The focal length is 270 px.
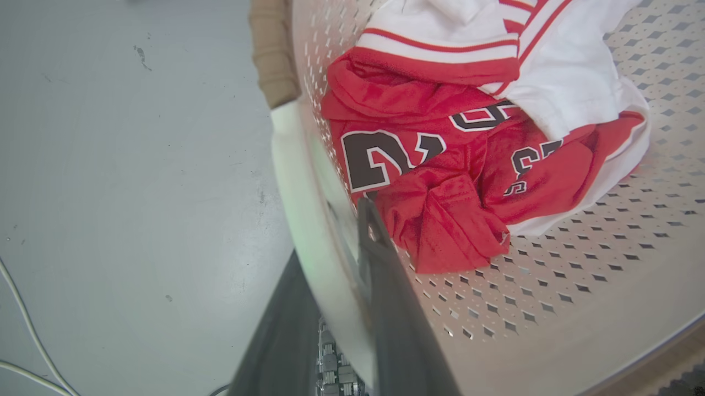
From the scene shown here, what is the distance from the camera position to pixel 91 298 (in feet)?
1.45

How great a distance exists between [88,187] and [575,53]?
676 mm

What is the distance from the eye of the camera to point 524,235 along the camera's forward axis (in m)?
0.27

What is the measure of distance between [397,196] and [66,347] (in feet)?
2.00

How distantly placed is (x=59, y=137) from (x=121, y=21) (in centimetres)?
21.3

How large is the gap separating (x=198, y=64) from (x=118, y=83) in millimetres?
131

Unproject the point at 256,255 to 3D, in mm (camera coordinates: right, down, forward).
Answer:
(-147, 101, 415)

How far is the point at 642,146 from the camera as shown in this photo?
0.799ft

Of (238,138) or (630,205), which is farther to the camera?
(238,138)

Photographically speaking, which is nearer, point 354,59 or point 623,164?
point 354,59

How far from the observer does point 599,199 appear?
25.9 centimetres

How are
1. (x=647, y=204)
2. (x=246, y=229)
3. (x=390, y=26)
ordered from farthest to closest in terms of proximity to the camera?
(x=246, y=229), (x=647, y=204), (x=390, y=26)

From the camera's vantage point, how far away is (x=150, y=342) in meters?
0.42

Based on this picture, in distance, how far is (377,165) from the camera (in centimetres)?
20.5

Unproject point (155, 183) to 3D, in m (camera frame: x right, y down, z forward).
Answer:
(-0.331, -0.010, 0.449)

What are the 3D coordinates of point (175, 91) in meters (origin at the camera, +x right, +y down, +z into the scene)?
(-0.286, -0.161, 0.431)

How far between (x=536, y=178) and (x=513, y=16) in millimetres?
142

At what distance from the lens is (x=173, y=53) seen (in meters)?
0.42

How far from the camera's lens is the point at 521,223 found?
26.3 centimetres

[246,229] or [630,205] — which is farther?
[246,229]

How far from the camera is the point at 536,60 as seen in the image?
214 millimetres

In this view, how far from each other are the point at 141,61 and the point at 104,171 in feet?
0.63

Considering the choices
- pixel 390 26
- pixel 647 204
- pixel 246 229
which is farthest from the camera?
pixel 246 229
